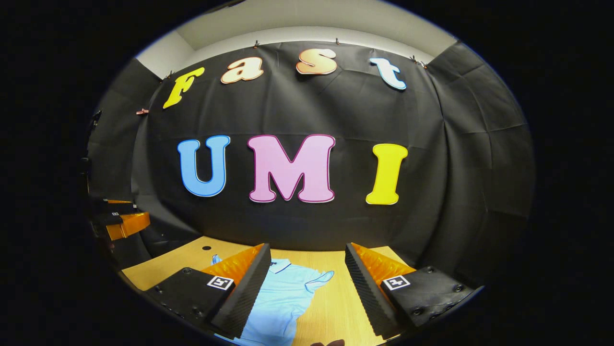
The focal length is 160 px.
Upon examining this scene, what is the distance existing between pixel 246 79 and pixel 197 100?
27.8cm

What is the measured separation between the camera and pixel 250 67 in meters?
0.537

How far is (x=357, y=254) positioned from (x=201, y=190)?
27.93 inches

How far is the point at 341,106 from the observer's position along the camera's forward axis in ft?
1.852

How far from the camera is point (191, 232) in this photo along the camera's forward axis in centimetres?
67.7

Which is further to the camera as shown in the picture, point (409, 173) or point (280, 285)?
point (409, 173)

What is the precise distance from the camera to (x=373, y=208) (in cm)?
62.0

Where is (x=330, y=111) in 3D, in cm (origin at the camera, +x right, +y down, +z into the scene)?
(9.4, -30.3, 57.0)

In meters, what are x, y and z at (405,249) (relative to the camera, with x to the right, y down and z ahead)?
(0.541, 0.454, 0.636)

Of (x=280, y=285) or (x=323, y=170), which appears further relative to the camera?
(x=323, y=170)

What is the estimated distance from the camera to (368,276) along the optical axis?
0.075 m

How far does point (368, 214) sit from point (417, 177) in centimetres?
31.3

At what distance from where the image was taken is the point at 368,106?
56.0 centimetres

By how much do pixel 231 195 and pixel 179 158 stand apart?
36.2 cm

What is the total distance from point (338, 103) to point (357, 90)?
12.5cm

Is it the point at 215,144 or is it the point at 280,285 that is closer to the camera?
the point at 280,285

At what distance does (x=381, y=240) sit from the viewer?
0.643 metres

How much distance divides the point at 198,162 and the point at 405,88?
1078 mm

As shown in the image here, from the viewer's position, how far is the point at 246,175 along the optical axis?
603 mm

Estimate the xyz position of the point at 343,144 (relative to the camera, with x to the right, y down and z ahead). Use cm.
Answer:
(14.3, -14.7, 58.6)

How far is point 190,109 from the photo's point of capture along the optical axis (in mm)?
538
